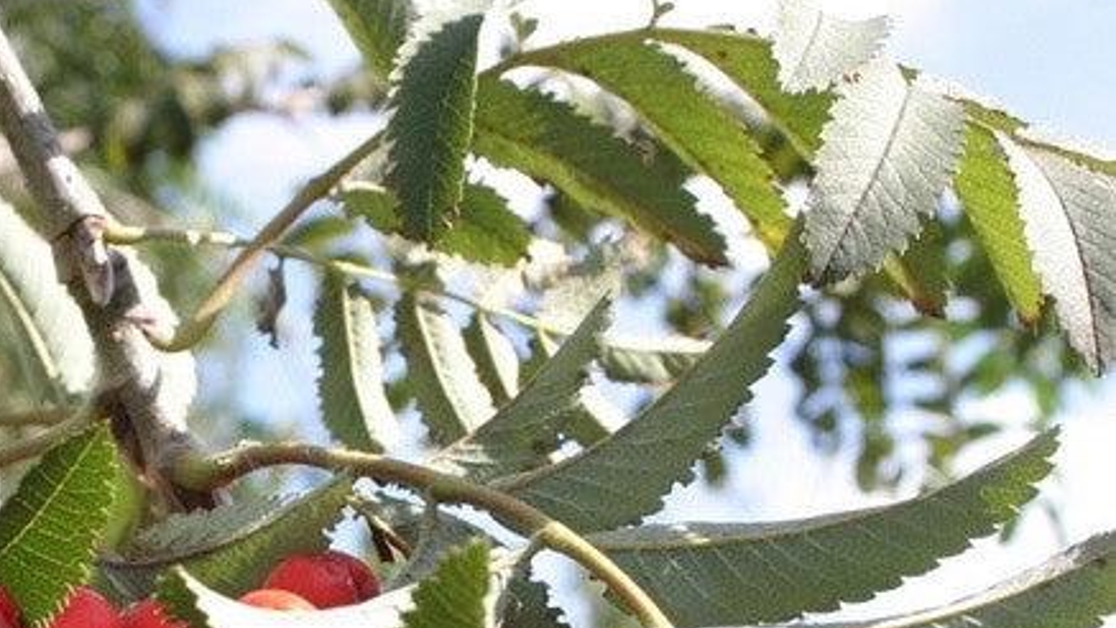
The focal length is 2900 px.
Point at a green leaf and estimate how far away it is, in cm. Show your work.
Location: (823, 550)
Endpoints: (649, 590), (1043, 478)
Span in the image = sqrt((1043 - 649)**2 + (590 - 478)**2) = 410 px
Actual span ~ 5.0 cm
Distance = focal length * actual span / span in the image = 2900 * 5.0 / 410 = 35.4 cm
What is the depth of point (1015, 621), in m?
0.360
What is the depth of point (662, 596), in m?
0.355
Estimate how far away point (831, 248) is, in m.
0.347
